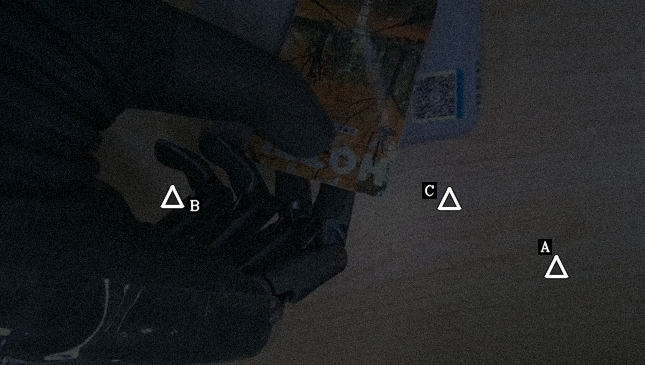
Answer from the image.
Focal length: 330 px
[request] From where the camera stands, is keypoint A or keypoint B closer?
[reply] keypoint B
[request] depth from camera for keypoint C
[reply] 20.0 centimeters
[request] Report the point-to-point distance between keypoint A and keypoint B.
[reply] 25.5 centimeters
